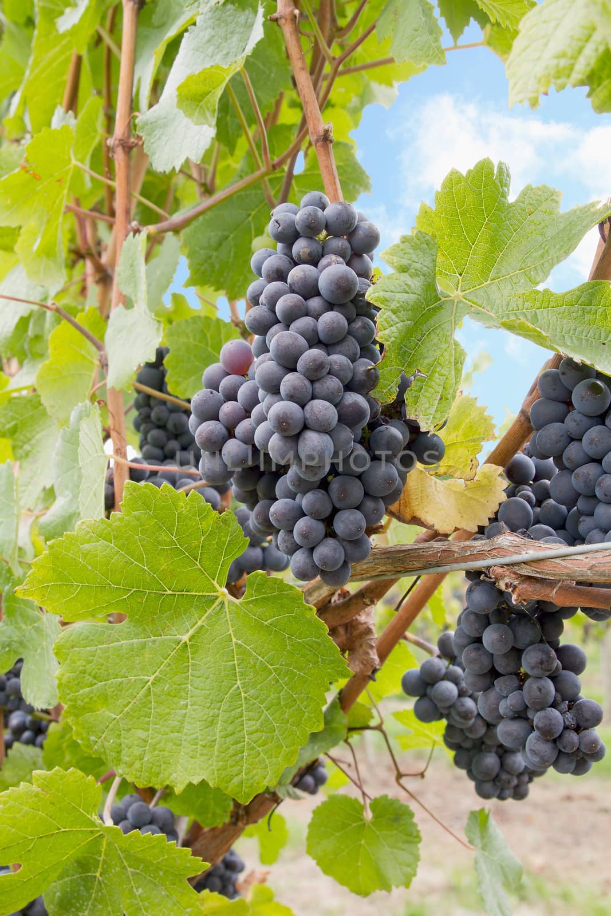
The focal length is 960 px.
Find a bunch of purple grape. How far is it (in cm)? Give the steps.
Location: (310, 398)
Endpoints: (307, 194), (312, 576)
Span in the image = sqrt((312 - 307)^2 + (576 - 194)^2) = 382 px
Actual span ≈ 14.9 cm
Depth = focal length * actual span / span in the image = 960 * 14.9 / 382 = 37.4 cm
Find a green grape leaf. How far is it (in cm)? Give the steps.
Location: (182, 648)
Endpoints: (81, 524), (281, 772)
Span in the image = sqrt((281 - 81)^2 + (772 - 524)^2) = 319 px
Actual span ≈ 13.4 cm
Depth = focal length * actual span / span in the image = 960 * 13.4 / 319 = 40.3 cm
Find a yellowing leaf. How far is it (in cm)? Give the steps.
Location: (450, 499)
Endpoints: (392, 506), (504, 494)
Span in the image = sqrt((504 - 392)^2 + (506 - 494)^2) = 113 px
Actual span ≈ 4.9 cm
Depth = focal length * actual span / span in the image = 960 * 4.9 / 113 = 41.6 cm
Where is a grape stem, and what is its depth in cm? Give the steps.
Location: (257, 119)
Endpoints: (244, 67), (270, 169)
Span in the image = sqrt((270 - 244)^2 + (169 - 67)^2) = 105 px
Actual span ≈ 5.6 cm
Depth = focal length * actual span / span in the image = 960 * 5.6 / 105 = 51.2 cm
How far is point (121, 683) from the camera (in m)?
0.404
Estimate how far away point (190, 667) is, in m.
0.406
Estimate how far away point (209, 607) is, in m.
0.414
